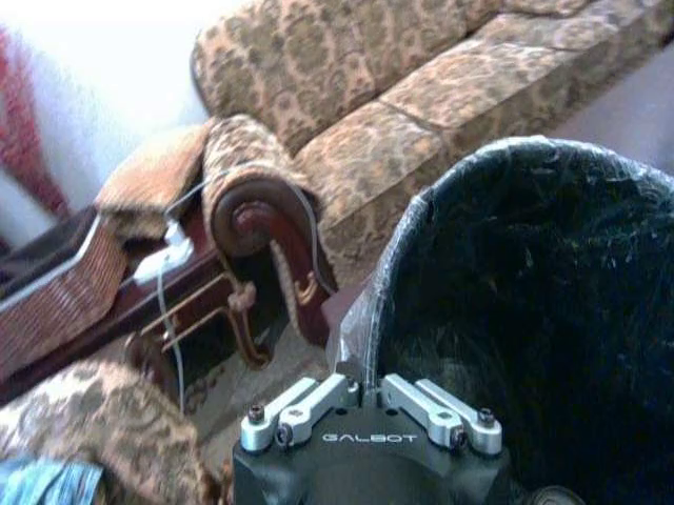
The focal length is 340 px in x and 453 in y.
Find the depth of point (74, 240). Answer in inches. 46.3 in.
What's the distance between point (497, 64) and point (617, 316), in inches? 53.4 in.
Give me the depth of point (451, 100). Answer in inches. 53.5 in.
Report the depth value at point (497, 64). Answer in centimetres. 139.4 cm.
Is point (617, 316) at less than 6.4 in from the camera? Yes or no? No.
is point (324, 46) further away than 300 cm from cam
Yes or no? No.
